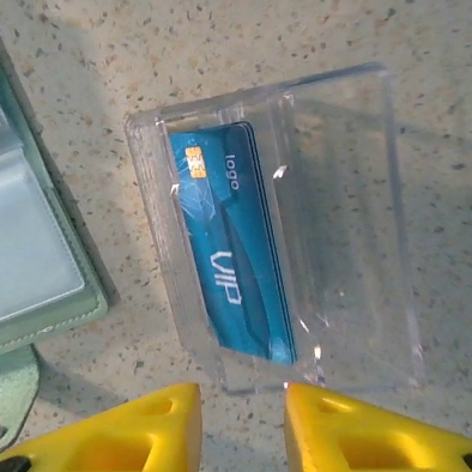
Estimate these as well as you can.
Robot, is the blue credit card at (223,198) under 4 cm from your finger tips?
No
